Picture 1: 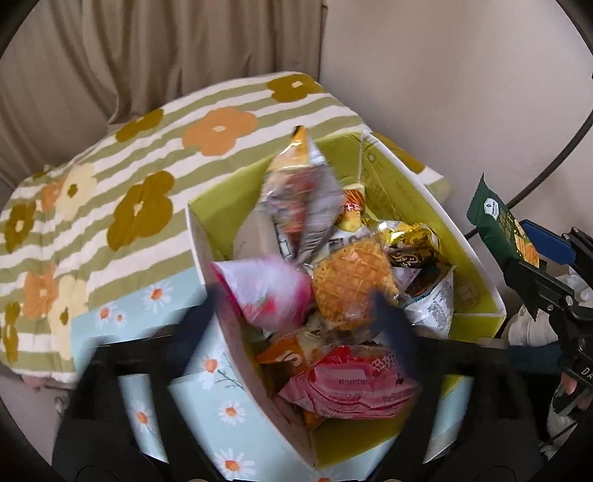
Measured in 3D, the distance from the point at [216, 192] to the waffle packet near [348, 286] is 17.3 cm.
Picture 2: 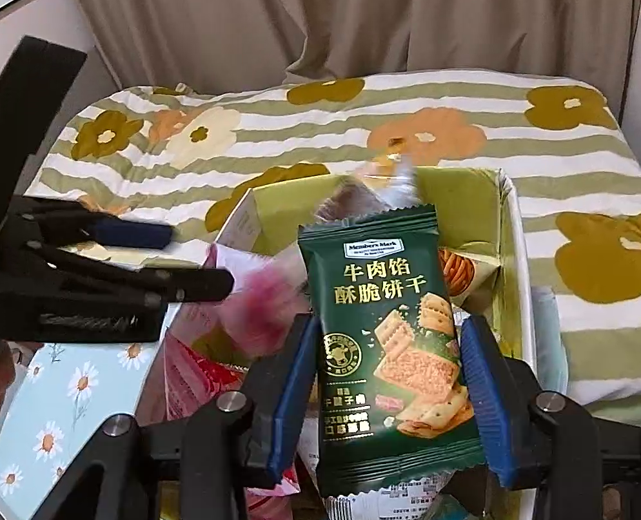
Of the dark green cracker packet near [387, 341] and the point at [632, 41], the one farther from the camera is the point at [632, 41].
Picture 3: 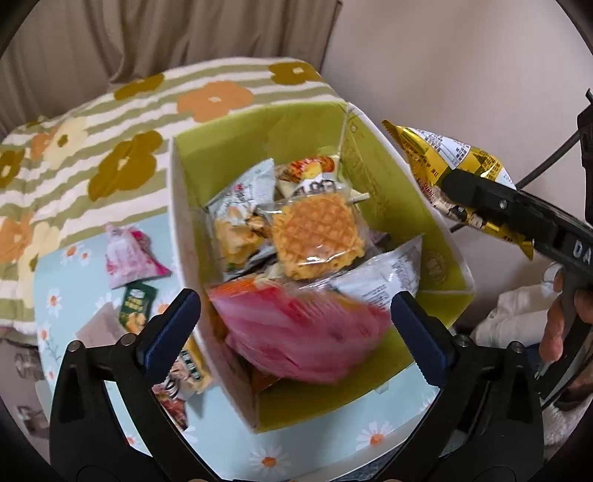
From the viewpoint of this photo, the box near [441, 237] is 21.5 cm away.
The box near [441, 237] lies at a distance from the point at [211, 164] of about 28.8 cm.
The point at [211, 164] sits 27.2 cm from the camera.
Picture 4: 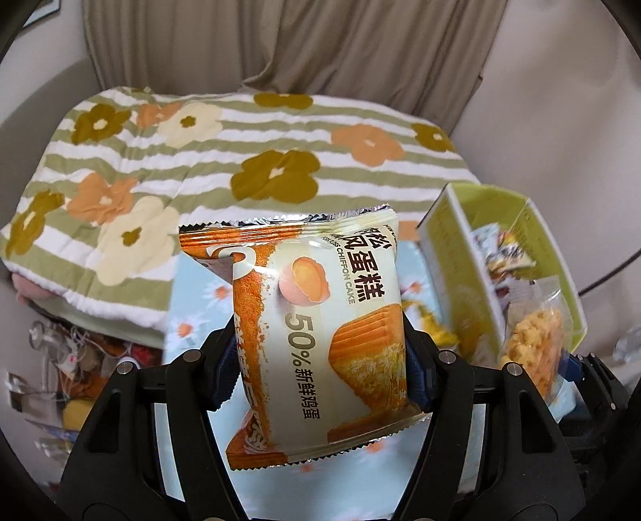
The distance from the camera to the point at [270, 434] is 7.0 cm.
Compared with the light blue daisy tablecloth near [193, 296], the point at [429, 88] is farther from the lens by 82.6 cm.
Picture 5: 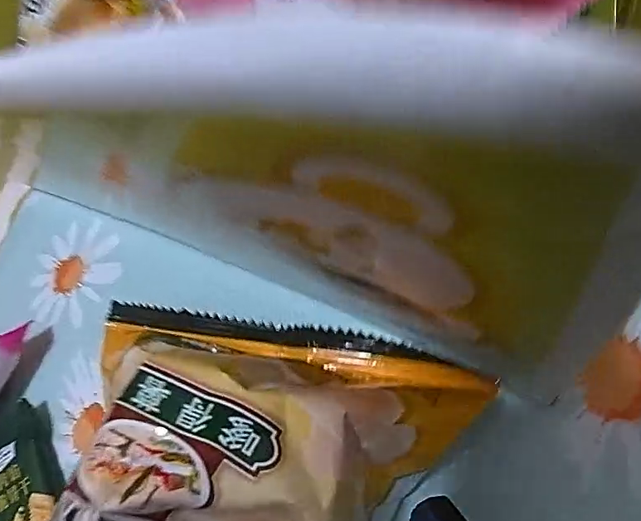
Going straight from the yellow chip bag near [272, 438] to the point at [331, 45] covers 7.4 cm.
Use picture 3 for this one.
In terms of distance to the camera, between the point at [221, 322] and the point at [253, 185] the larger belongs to the point at [253, 185].
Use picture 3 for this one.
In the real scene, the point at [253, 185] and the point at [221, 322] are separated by 15.0 cm, point to point.
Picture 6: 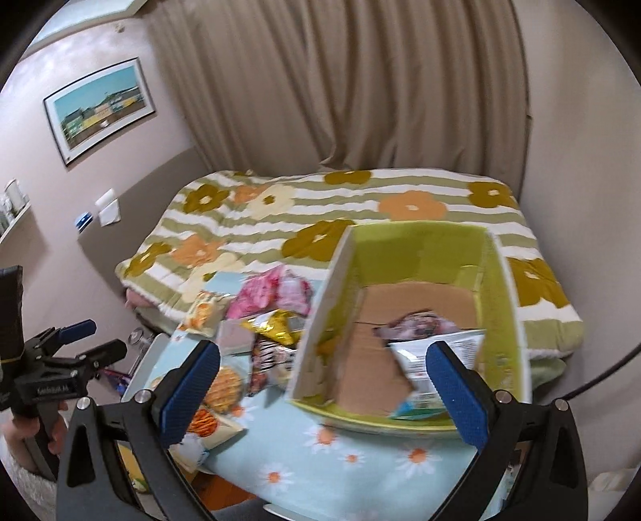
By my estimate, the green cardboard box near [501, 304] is 26.9 cm from the camera.
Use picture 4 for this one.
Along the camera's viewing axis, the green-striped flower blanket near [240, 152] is 75.4 cm out.
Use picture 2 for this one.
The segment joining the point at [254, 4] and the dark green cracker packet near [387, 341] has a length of 150.4 cm.
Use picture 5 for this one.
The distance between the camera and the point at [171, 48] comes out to 4.7 cm.
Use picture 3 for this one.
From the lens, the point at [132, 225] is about 30.8 cm away.
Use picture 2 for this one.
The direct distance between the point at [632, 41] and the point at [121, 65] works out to 208.5 cm.
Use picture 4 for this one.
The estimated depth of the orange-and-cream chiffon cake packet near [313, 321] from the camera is 7.8 cm.
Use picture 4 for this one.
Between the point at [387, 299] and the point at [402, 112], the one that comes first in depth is the point at [387, 299].
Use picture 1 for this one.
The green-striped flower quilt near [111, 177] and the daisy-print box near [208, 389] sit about 85.3 cm from each other.
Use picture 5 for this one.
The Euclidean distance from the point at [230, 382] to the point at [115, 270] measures 12.9 cm.
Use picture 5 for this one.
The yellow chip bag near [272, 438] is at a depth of 9.1 cm.
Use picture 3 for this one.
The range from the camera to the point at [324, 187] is 26.6 cm.
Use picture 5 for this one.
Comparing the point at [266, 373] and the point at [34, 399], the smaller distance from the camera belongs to the point at [266, 373].
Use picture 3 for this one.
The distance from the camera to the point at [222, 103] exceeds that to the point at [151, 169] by 16.4 cm.
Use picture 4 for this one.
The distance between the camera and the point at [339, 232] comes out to 10.7 cm.
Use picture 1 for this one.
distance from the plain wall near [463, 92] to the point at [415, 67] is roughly 21.3 cm
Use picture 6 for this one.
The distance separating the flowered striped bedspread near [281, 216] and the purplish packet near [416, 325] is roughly 95.6 cm.
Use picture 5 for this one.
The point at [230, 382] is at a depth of 9.6 cm.
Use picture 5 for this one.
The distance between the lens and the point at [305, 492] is 9.0 cm.
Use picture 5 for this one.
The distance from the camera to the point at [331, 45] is 3.7 cm.
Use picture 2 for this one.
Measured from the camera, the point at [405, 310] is 12.3 cm away.
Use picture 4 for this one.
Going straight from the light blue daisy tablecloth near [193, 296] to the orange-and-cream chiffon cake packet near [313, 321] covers 28.3 cm.
